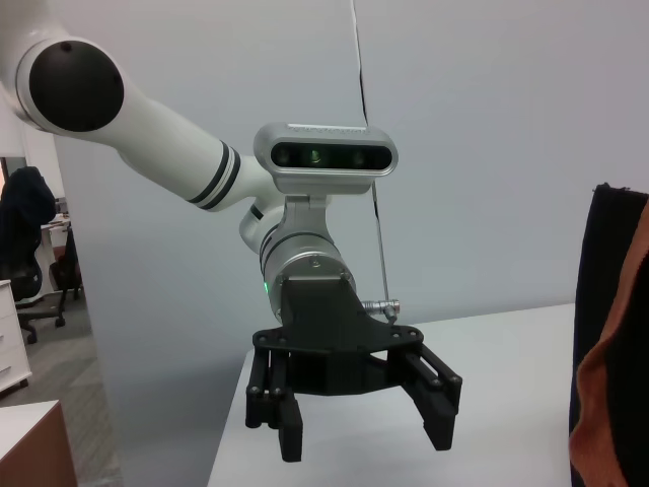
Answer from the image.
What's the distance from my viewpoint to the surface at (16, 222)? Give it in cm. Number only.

275.4

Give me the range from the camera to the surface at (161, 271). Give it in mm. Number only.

816

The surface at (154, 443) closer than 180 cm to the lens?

yes

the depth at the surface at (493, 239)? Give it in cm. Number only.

81.3

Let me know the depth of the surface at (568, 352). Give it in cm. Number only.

64.0

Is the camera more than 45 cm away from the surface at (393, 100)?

yes

